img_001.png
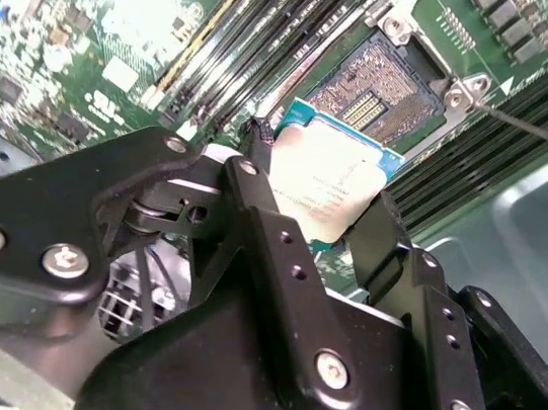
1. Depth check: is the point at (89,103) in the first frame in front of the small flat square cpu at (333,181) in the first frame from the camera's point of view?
no
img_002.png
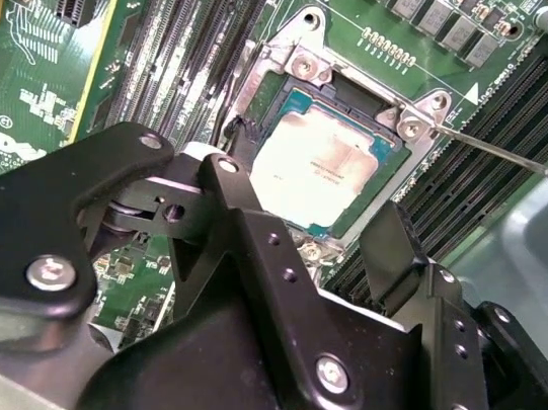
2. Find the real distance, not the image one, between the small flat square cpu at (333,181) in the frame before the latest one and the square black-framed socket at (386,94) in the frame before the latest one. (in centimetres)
Close to 6.6 cm.
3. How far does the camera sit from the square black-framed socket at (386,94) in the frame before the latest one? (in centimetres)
The camera is 18.7 cm from the square black-framed socket at (386,94) in the frame before the latest one.
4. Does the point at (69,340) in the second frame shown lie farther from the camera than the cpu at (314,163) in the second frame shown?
no
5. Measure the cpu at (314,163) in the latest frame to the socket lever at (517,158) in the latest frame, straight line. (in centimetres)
Roughly 6.9 cm in a straight line.
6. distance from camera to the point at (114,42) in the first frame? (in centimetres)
18.3 cm from the camera.
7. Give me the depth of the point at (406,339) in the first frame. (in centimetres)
Around 9.1 cm.
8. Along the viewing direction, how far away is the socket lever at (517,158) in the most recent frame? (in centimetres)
I'd estimate 11.5 cm.
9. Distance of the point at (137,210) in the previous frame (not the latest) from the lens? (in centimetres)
About 10.4 cm.
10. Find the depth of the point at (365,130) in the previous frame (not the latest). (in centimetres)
It's about 19.9 cm away.
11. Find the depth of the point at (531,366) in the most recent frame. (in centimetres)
About 9.9 cm.
